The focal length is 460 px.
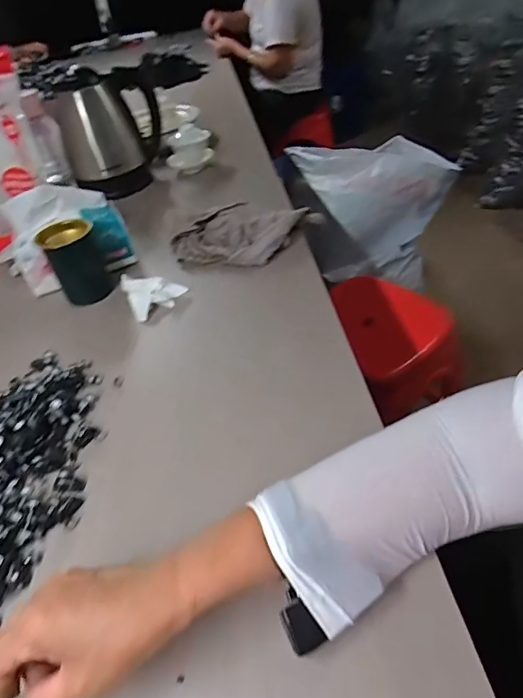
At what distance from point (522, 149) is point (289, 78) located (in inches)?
37.21

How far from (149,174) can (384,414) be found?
28.19 inches

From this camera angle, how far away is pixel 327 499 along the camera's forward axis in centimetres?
30.5

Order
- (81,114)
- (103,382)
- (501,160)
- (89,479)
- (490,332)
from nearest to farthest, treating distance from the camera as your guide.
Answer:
(89,479) → (103,382) → (81,114) → (490,332) → (501,160)

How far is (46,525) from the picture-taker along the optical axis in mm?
401

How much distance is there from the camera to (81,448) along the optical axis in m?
0.47

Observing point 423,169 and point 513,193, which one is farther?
point 513,193

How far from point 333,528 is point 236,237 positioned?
487 mm

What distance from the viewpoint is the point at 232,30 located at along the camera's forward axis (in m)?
1.92

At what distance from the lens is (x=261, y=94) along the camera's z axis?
6.283ft

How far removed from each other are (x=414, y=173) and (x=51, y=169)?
86.5 centimetres

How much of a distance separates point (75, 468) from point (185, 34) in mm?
2369

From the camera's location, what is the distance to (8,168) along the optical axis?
75.8 centimetres

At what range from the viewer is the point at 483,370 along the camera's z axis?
4.585ft

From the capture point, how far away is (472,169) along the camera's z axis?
2021 millimetres

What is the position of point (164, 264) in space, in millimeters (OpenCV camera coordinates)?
(-163, -143, 776)

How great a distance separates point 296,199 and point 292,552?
1.11 metres

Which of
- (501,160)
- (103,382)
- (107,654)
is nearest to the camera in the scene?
(107,654)

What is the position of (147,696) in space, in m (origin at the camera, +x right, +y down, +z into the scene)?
(-0.075, 0.229, 0.303)

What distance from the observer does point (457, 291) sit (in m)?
1.64

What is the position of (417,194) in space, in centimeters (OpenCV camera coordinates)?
(38.8, -38.4, 114.5)

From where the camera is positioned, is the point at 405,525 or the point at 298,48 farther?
the point at 298,48

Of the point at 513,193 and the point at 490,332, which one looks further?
the point at 513,193
